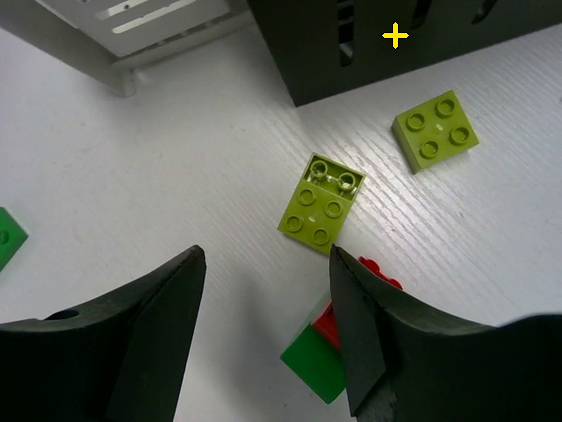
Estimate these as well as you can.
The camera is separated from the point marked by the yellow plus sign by 15.3 cm.
